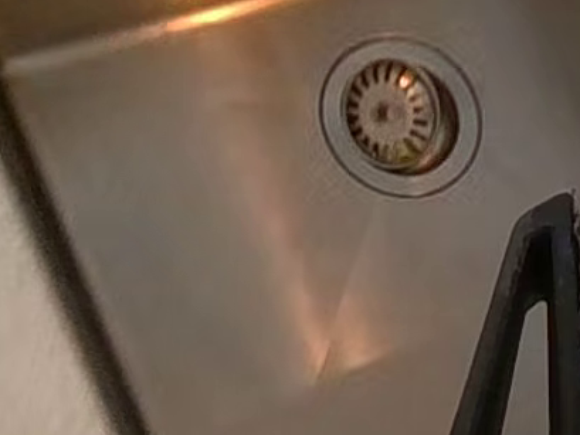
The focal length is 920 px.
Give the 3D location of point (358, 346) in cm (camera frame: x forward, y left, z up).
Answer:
(59.4, -4.5, -8.2)

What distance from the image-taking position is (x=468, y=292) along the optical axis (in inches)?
24.20

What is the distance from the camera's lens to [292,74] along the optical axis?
24.92 inches

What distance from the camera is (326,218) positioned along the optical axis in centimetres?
61.1

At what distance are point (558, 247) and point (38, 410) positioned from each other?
28.0cm

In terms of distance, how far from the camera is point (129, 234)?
0.589 m

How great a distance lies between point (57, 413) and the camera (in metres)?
0.358

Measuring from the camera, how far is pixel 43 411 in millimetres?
358

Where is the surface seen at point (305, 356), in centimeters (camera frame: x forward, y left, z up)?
(58.7, -1.2, -8.7)

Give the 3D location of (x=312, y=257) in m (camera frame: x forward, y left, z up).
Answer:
(0.603, -0.017, -0.025)

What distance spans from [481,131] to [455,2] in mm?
98

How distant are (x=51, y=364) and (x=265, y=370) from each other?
0.234 meters

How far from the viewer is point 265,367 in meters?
0.582

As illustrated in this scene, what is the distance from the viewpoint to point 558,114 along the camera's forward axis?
0.659m

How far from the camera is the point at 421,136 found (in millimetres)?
635
